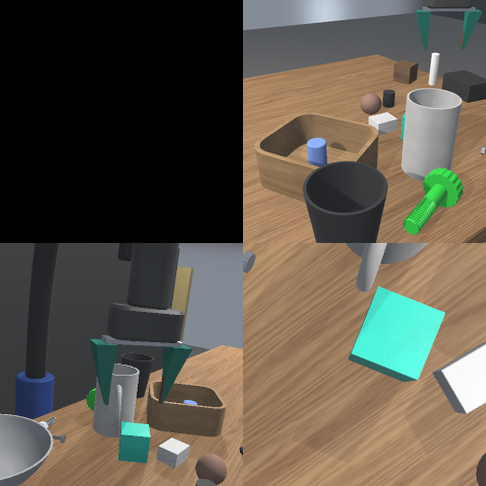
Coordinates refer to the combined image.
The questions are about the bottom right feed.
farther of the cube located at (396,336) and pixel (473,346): pixel (473,346)
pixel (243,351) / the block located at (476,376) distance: 163 mm
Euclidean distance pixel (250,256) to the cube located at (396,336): 117 mm
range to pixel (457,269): 299 mm
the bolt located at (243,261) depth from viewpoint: 272 mm
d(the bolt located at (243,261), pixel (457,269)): 152 mm
